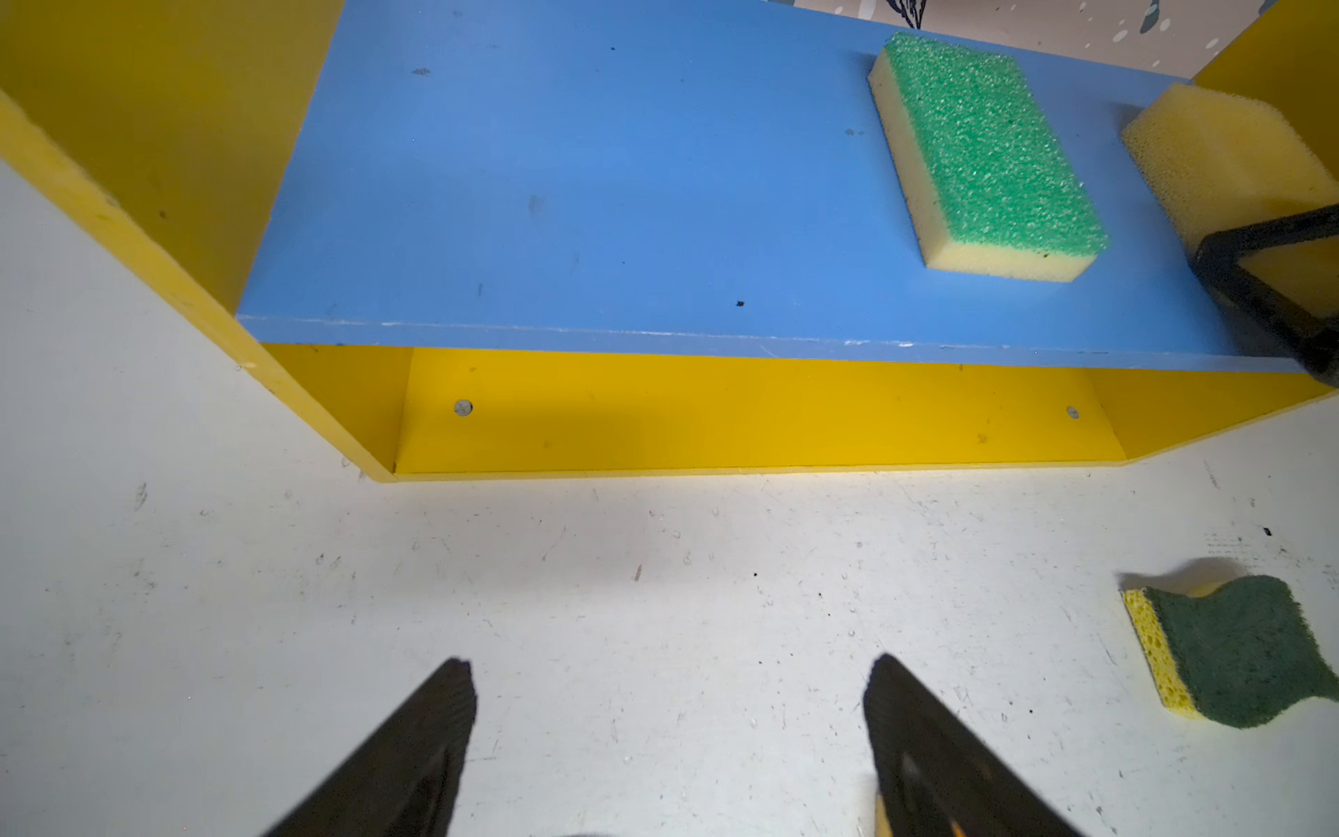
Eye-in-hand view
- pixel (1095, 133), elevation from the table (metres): 0.142
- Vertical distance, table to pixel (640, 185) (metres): 0.141
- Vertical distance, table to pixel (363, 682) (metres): 0.000
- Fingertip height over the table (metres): 0.163
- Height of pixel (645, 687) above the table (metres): 0.000
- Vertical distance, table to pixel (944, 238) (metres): 0.153
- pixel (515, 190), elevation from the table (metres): 0.141
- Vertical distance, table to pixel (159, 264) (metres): 0.162
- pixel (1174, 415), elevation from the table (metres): 0.048
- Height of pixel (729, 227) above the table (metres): 0.142
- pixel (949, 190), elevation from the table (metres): 0.159
